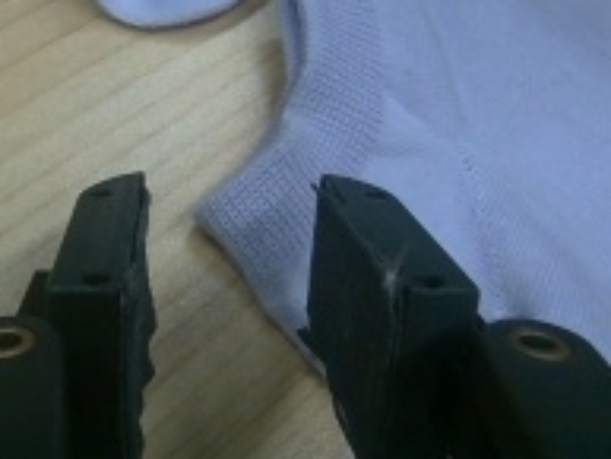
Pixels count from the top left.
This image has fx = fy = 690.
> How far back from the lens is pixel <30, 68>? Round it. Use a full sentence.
Pixel <30, 68> appears at a camera distance of 5 inches.
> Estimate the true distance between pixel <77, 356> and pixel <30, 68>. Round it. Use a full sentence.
The real-world distance between pixel <77, 356> and pixel <30, 68> is approximately 3 inches.
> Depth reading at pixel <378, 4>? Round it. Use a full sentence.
The estimated depth of pixel <378, 4> from the camera is 5 inches.
